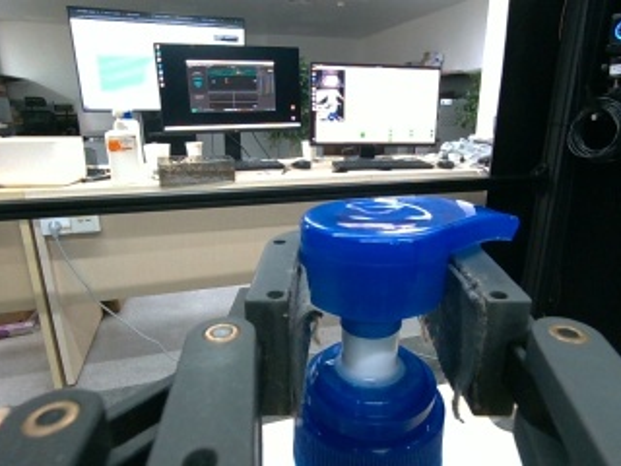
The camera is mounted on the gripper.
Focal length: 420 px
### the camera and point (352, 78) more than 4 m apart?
no

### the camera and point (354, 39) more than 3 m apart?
yes

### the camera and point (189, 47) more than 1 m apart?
yes

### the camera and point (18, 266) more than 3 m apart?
no

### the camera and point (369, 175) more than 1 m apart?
yes

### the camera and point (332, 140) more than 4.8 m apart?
no

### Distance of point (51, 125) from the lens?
~5.80 m

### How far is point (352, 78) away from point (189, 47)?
~0.70 m

